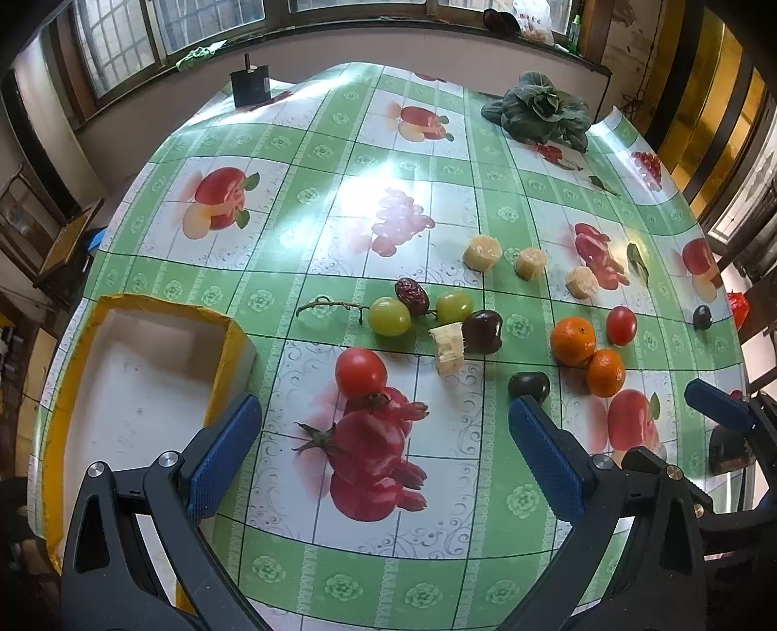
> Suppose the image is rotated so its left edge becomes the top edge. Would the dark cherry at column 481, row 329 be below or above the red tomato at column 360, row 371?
below
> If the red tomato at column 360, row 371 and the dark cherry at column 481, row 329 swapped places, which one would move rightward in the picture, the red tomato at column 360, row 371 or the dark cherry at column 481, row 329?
the red tomato
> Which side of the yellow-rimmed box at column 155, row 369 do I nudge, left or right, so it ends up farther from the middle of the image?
right
